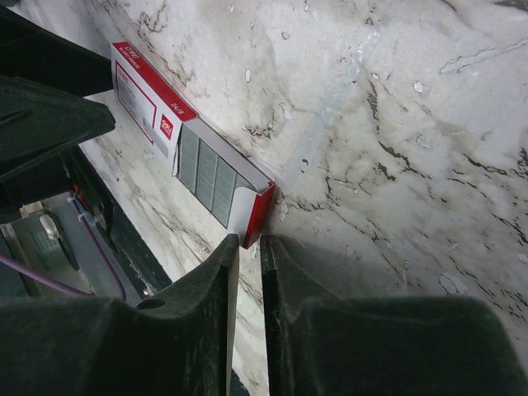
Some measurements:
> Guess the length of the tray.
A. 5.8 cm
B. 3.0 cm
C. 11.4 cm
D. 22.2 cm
A
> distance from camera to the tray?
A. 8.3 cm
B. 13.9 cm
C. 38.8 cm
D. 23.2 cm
B
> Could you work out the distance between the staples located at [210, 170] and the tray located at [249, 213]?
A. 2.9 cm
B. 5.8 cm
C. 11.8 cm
A
